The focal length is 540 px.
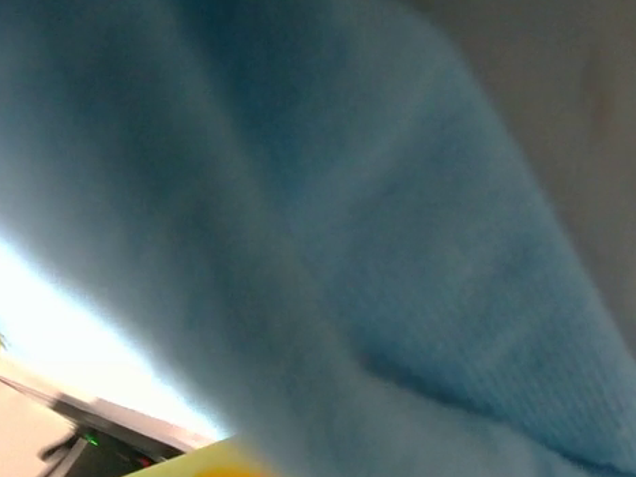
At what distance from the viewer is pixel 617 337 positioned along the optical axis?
0.06 m

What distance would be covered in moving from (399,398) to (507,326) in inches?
0.77

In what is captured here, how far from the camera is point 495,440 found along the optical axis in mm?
70

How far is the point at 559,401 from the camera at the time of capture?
6.7 cm

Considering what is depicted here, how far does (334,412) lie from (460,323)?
2.4cm

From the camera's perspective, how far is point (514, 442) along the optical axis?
2.75 inches

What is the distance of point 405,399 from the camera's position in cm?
7.5

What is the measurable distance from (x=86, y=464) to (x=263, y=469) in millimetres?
427

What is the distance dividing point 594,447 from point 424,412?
0.075 feet

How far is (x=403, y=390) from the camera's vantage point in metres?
0.07

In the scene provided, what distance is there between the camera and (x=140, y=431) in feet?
1.30

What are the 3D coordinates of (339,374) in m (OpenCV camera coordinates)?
(0.003, 0.020, 0.078)

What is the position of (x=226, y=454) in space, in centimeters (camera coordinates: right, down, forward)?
(-1.2, 3.0, 7.4)

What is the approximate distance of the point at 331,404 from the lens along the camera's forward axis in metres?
0.08

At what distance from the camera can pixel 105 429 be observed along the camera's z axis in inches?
17.05

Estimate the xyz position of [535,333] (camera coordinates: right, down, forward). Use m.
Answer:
(0.027, 0.012, 0.064)
